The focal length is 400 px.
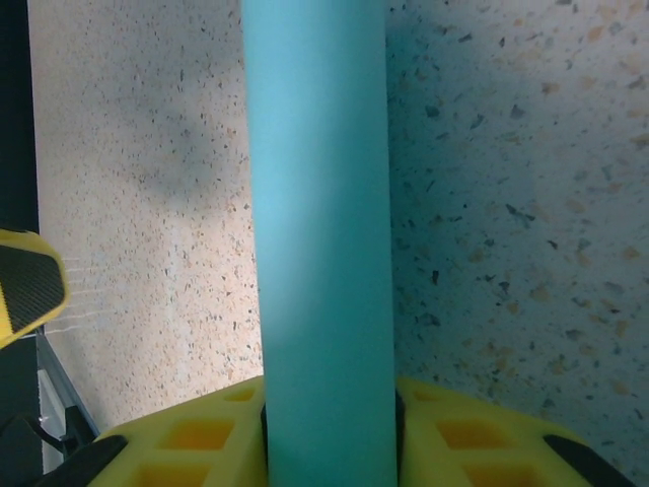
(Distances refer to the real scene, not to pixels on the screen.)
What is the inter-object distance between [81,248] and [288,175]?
0.367 meters

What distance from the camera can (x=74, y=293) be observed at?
38.9 centimetres

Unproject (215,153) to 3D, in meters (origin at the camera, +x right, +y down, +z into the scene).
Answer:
(-0.050, -0.042, 0.178)

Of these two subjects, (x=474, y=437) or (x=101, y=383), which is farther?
(x=101, y=383)

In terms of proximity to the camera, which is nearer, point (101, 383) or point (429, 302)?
point (429, 302)

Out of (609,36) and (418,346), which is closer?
(609,36)

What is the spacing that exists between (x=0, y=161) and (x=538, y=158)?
1.953ft

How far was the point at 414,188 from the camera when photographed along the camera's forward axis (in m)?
0.106

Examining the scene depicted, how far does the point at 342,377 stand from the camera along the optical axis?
60 mm

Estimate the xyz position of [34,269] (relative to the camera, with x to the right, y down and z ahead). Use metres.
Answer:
(-0.091, 0.007, 0.123)

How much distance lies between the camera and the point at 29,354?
22.09 inches

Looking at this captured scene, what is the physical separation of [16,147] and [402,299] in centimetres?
56.0

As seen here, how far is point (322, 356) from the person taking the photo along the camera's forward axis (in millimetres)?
60

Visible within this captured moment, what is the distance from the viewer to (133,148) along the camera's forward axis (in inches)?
9.76

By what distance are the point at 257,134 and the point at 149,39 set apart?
203mm

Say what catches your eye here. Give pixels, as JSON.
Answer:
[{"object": "band", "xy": [319, 224]}]

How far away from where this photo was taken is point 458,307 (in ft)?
0.327

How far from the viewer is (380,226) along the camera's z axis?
6.3 cm
